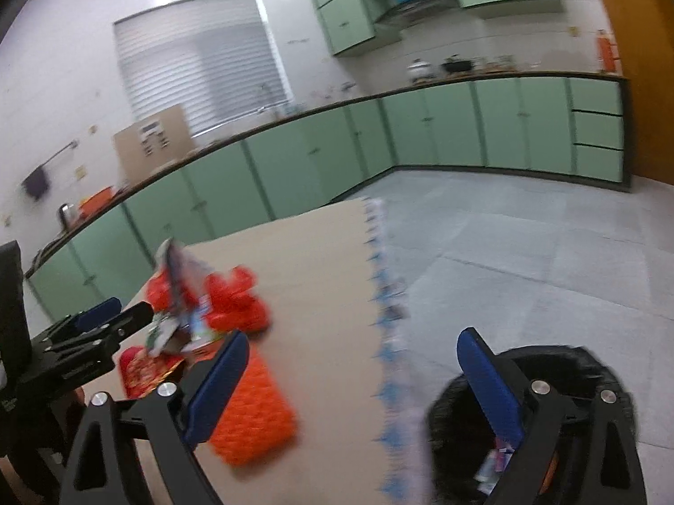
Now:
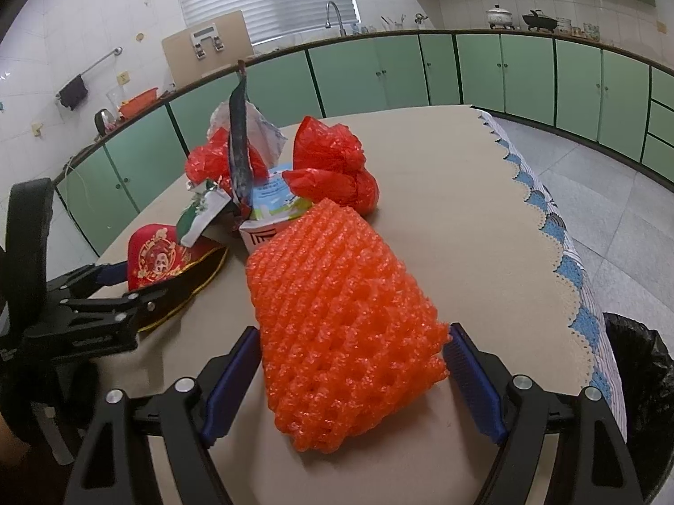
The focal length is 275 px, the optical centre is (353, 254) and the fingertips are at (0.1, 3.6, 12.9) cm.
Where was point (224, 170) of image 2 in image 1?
[171, 303]
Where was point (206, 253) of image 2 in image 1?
[174, 365]
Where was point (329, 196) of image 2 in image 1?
[231, 328]
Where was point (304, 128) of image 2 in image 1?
[210, 283]
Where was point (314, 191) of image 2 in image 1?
[222, 326]
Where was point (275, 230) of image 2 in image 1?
[204, 353]
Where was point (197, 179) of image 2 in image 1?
[155, 307]
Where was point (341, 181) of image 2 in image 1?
[236, 317]
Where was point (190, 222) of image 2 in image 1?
[154, 341]
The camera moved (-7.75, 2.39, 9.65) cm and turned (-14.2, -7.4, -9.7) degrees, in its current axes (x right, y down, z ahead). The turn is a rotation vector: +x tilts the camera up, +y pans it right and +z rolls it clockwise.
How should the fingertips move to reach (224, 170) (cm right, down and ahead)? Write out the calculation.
Same point in image 1: (171, 303)
Lens distortion: too large to triangulate
Depth: about 22.2 cm
Right of the camera: about -11.7 cm
Down from the camera: about -7.6 cm
From the fingertips = (right, down, depth) - fingertips = (-11.7, -7.6, 22.2) - (0.1, 3.6, 12.9) = (-11.8, -11.2, 9.3) cm
Would closing now pinch that exact spot? no
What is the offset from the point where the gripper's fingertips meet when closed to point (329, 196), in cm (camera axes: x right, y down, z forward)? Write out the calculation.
Same point in image 1: (231, 328)
Lens distortion: too large to triangulate
Depth: about 16.1 cm
Right of the camera = (x - centre x) * depth / focal length = (329 - 353) * 16.1 / 275 = -1.4 cm
Down from the camera = (y - centre y) * depth / focal length = (196 - 254) * 16.1 / 275 = -3.4 cm
From the fingertips = (right, down, depth) - fingertips = (-1.4, -3.4, 16.1) - (0.1, 3.6, 12.9) = (-1.5, -7.0, 3.2) cm
Would closing now pinch that exact spot? no
